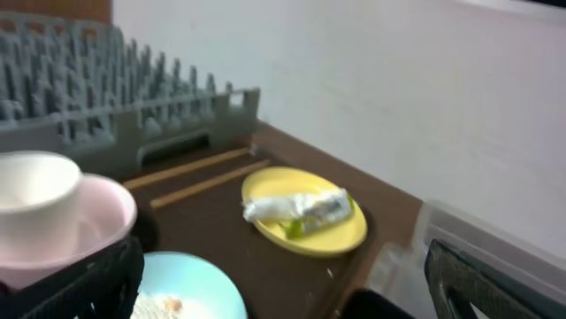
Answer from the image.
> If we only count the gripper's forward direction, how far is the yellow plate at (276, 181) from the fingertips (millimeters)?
345 mm
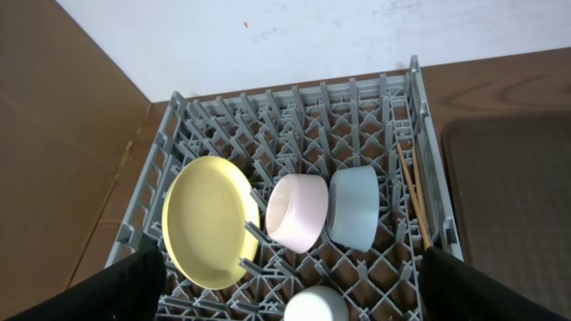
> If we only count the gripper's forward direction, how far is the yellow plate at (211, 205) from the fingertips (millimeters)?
283 mm
